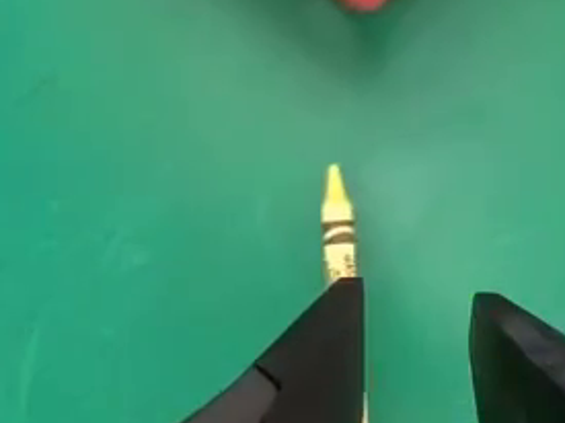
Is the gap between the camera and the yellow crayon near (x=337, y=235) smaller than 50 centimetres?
Yes
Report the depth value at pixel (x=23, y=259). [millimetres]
The camera is 199 millimetres from pixel (x=23, y=259).
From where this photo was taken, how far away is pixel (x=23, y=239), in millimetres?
I'd estimate 199 millimetres.
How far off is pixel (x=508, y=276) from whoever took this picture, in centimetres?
Pixel (x=508, y=276) sits about 18.8 centimetres away.
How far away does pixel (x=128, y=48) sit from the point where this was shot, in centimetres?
20.5 centimetres.
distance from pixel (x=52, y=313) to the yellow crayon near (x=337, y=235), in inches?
Best guess: 3.3 inches.
